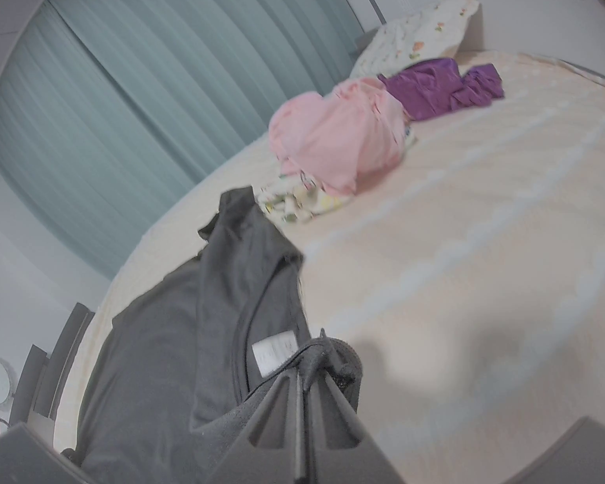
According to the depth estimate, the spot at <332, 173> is 7.8 inches from the camera.
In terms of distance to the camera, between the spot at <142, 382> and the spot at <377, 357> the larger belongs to the spot at <142, 382>.
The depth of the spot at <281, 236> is 8.5 inches.
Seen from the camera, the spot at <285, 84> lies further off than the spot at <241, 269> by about 38.1 inches.
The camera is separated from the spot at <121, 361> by 9.4 inches.
